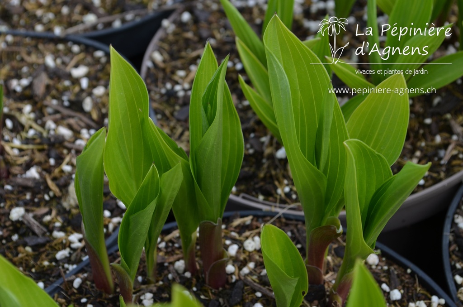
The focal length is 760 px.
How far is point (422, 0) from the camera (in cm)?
32.2
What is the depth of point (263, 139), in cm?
39.6
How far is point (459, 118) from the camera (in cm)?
39.7
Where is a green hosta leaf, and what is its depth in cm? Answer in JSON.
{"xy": [290, 136], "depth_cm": 24.6}
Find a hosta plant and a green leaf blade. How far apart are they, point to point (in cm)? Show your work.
Hosta plant: pixel (328, 140), depth ≈ 25.7 cm
Green leaf blade: pixel (126, 130), depth ≈ 26.7 cm
Offset across the image ≈ 7.0 cm
Depth offset = 26.7 − 25.7 = 1.0 cm
Straight-line distance = √(offset across the image² + depth offset²) = √(7.0² + 1.0²) = 7.1 cm
